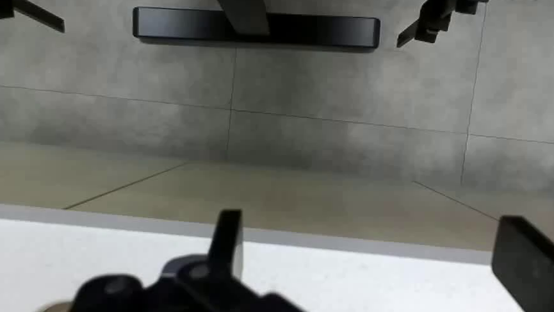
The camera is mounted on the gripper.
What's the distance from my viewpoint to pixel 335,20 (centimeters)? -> ~115.4 centimeters
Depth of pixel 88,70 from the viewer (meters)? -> ~1.234 meters
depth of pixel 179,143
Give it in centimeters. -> ~123.3 centimeters
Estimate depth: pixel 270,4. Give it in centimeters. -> ~120.6 centimeters
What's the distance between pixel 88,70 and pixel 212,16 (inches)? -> ~14.0 inches
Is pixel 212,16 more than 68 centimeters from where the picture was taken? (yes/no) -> yes
